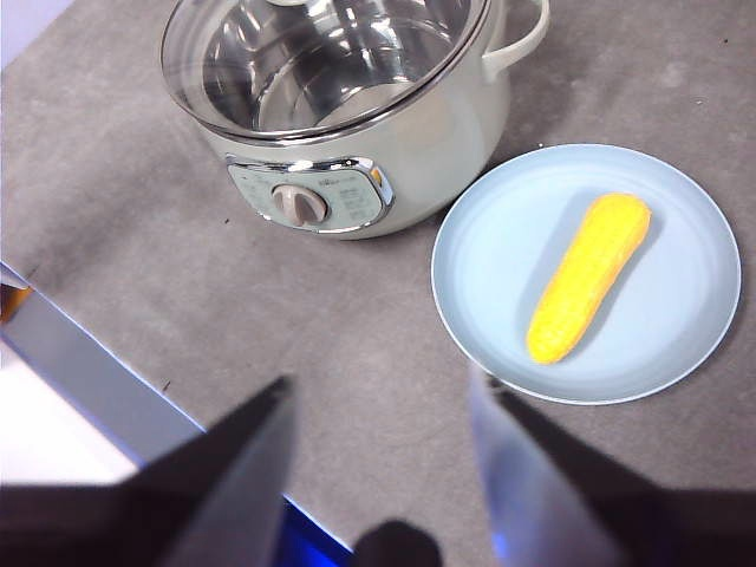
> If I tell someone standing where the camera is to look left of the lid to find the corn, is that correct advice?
No
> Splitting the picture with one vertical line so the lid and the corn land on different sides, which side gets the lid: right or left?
Left
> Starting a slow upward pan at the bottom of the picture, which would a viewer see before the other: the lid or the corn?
The corn
